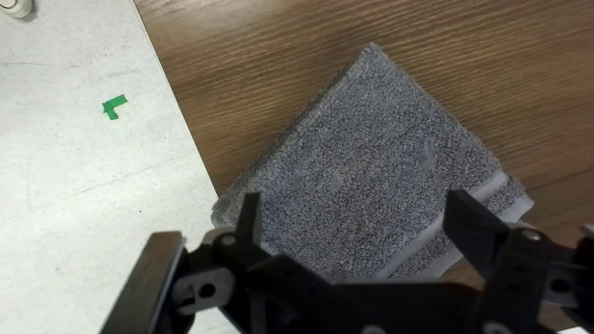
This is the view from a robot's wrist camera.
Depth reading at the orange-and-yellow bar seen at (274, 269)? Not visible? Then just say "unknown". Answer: unknown
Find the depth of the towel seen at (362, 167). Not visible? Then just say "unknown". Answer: Judging by eye, the towel seen at (362, 167) is 0.239 metres from the camera.
